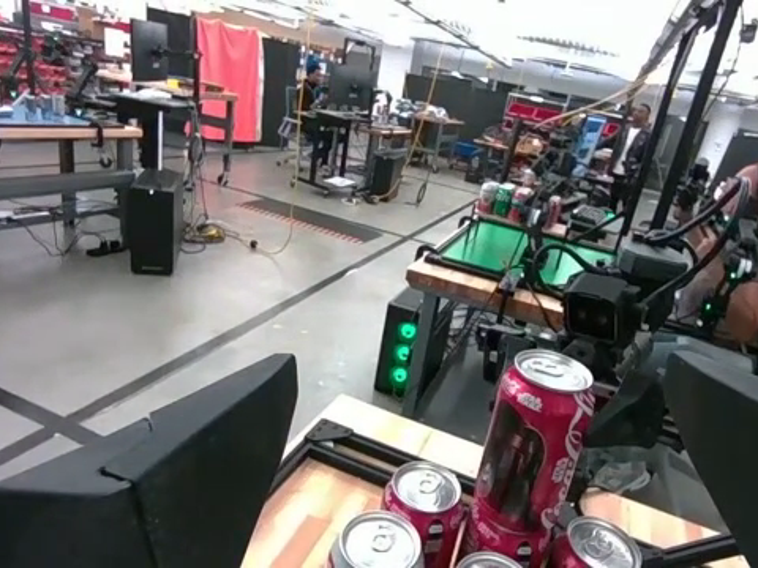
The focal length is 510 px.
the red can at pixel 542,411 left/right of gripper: Right.
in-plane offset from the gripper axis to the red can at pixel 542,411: Right: 2 in, then down: 5 in.
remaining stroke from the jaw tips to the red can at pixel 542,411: 7 in.
